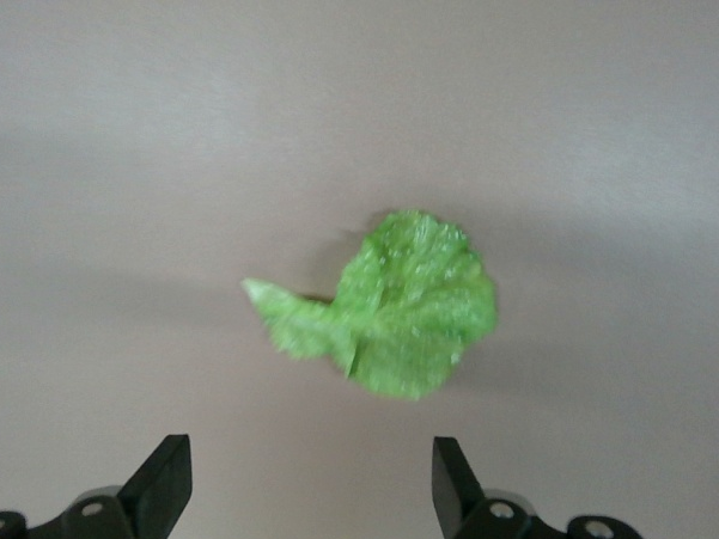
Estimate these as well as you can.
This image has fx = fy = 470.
[request] wrist cam: the leaf at column 414, row 301 above or below the jaws' center line, how far
(Unit: centimetres) Answer in JSON. Positive means down.
[reply] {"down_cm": -4.2}
[request] Estimate the distance between the camera and the leaf at column 414, row 301. (Unit: centimetres) Answer in JSON.
[reply] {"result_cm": 31.2}
[request] Tell me if the leaf at column 414, row 301 is further right than the fingers. Answer in JSON.
[reply] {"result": true}
